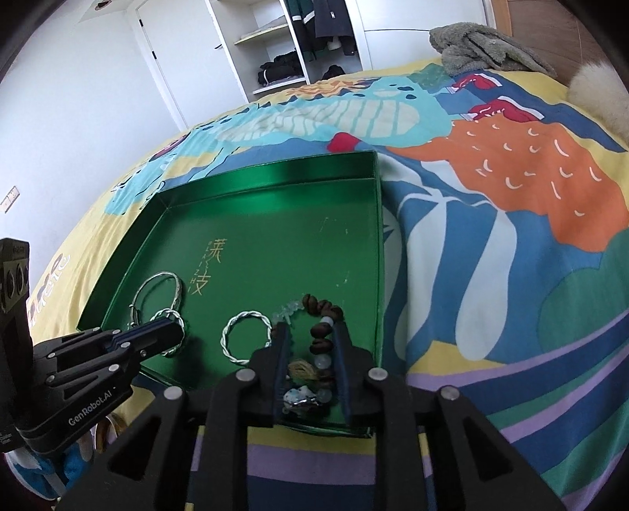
Hey, which is nearer the camera, the spot at (223,86) or the spot at (243,202)?
spot at (243,202)
The spot at (386,400) further away than the spot at (306,326)? (yes/no)
no
Does the spot at (230,236) appear closer to the camera than the spot at (510,206) in this picture? (yes/no)
no
Distance of the spot at (491,335) from camera < 23 centimeters? (yes/no)
yes
Next, the distance between the spot at (386,400) and the spot at (243,202). Measure in cm. Roughly is fine. Just the number.
24
Distance of the spot at (230,236) relative to the spot at (510,206) in cm? Roughly is fine. Just the number.
25
